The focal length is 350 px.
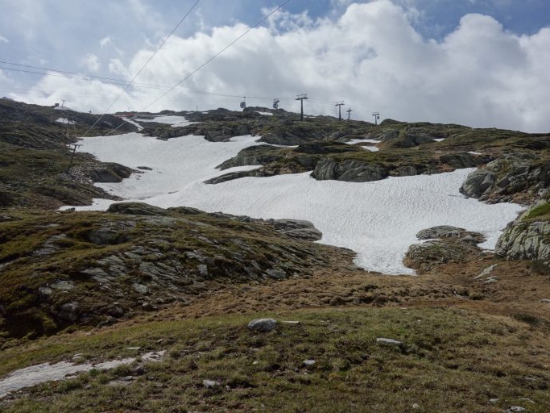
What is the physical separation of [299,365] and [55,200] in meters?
76.3

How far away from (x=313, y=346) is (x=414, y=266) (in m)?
29.5

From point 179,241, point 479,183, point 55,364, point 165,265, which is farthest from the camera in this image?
point 479,183

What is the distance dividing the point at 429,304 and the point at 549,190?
4976cm

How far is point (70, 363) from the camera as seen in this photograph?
13.8m

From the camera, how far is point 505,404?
994cm

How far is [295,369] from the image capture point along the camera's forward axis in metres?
12.3

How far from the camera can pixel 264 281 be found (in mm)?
31264

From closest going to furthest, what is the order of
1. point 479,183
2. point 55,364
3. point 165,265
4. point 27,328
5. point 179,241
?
point 55,364
point 27,328
point 165,265
point 179,241
point 479,183

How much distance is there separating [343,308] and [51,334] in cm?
1721

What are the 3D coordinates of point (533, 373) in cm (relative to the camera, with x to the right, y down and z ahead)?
(926, 596, 1239)

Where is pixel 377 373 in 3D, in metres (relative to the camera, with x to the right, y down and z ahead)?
(3.56, 5.79, 12.11)

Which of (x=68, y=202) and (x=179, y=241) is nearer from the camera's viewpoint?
(x=179, y=241)

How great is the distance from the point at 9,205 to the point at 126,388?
66426mm

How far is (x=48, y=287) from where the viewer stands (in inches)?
905

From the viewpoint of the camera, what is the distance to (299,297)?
25878mm

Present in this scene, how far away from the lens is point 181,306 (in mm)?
24019

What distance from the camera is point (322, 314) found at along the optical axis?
1957 centimetres

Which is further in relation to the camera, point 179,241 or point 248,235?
point 248,235

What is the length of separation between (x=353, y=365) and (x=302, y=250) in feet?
98.4

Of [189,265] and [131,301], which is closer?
[131,301]

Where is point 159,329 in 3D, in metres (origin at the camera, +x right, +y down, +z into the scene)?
(-5.80, 6.16, 17.62)

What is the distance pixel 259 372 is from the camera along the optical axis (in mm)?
12053
